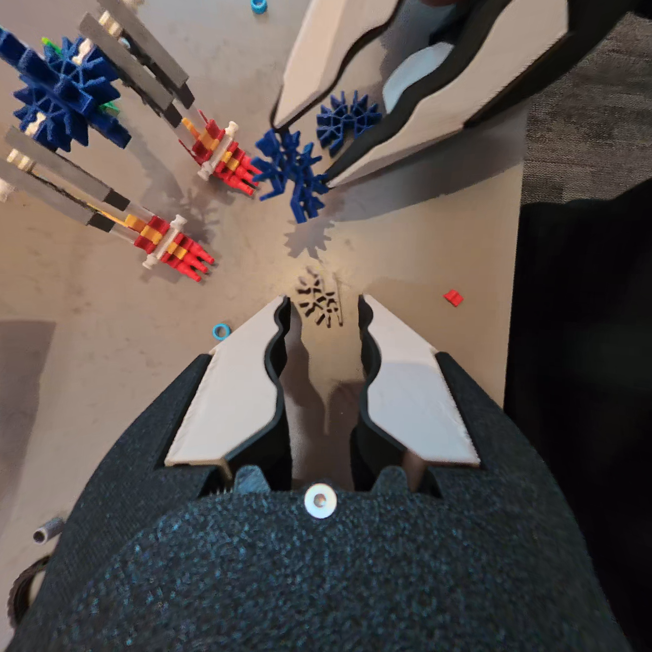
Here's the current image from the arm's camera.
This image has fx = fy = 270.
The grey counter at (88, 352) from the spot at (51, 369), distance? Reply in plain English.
They're about 2.4cm apart.
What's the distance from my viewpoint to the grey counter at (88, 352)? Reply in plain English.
I'd say 16.1cm.
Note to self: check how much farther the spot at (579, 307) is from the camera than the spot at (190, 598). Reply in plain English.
Something like 14.0cm.
